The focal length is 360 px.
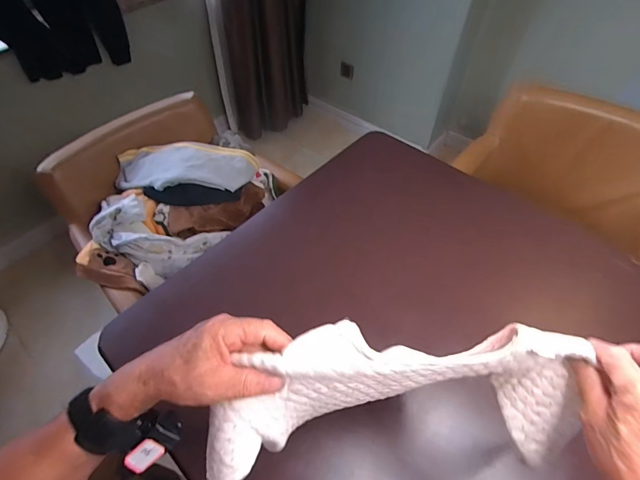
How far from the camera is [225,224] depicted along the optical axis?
1113 millimetres

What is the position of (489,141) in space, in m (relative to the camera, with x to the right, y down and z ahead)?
(0.614, -0.360, 1.361)

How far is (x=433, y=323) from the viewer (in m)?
1.024

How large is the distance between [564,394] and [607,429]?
0.079 metres

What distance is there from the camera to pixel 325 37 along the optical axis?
2.267 meters

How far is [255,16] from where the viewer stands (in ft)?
6.431

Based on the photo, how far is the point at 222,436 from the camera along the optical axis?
34.9 cm

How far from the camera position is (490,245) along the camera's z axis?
104.5cm

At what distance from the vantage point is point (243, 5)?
189.9 cm

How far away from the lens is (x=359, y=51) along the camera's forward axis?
2.277 meters

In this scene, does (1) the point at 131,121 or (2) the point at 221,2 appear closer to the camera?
(1) the point at 131,121

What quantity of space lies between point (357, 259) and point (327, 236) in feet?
0.365

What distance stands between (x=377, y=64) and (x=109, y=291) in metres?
2.045

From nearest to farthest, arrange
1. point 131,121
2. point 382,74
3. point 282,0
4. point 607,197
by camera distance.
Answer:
point 131,121, point 607,197, point 282,0, point 382,74

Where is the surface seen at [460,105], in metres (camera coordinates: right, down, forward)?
(0.821, -0.792, 2.185)

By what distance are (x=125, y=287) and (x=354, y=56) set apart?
6.511 ft

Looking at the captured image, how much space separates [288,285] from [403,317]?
0.339 metres

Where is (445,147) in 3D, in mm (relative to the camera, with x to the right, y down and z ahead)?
(795, -591, 2371)

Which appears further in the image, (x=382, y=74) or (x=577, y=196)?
(x=382, y=74)

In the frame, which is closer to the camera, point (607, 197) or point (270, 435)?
point (270, 435)

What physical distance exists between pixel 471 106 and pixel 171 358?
230.1 centimetres

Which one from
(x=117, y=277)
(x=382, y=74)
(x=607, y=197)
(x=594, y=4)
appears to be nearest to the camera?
(x=117, y=277)

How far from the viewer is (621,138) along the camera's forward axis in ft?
4.036
